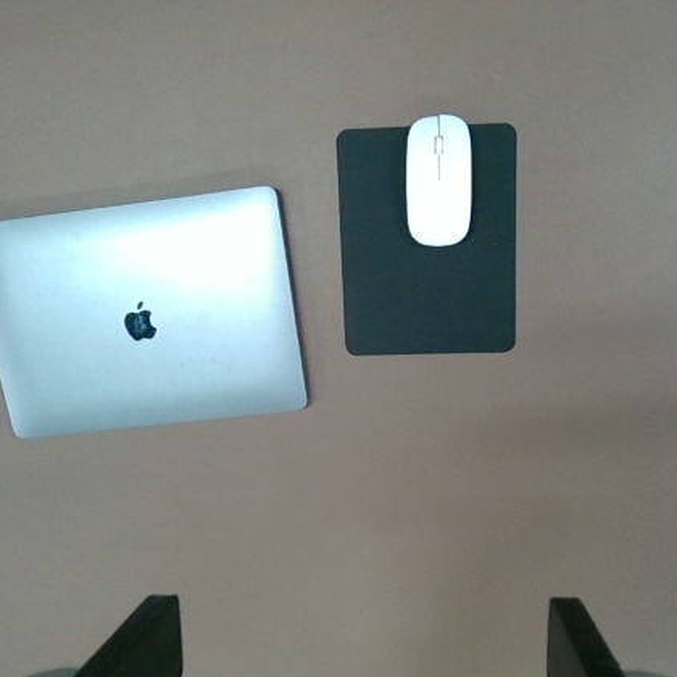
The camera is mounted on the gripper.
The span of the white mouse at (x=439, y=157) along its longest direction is one hundred thirteen millimetres.
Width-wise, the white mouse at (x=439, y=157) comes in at fifty-eight millimetres.
